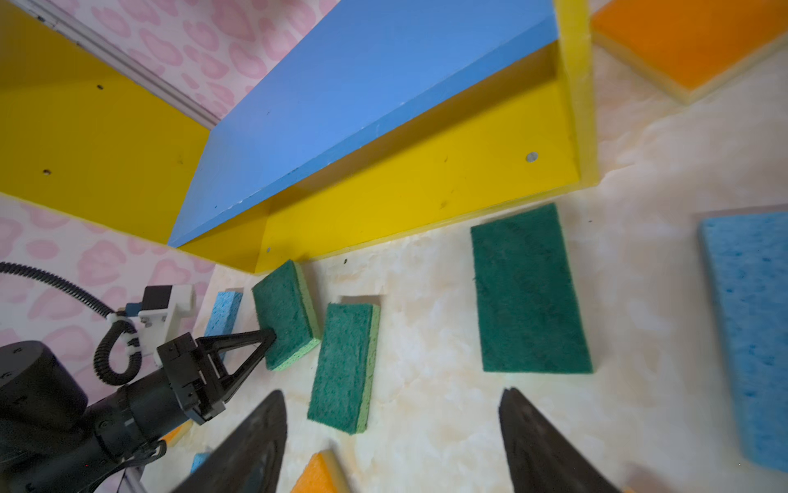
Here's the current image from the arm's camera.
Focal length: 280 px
> If objects in the photo were listed from top to bottom, which of the green sponge at (529, 314) or the orange sponge at (690, 43) would come earlier?
the orange sponge
> If you stuck a marker halfway between the green sponge at (529, 314) and the orange sponge at (690, 43), which side of the marker would the green sponge at (529, 314) be on, right or left?
left
> If someone named the wrong side of the green sponge at (529, 314) for the orange sponge at (690, 43) from the camera's view, which side would the error say: right or left?
left
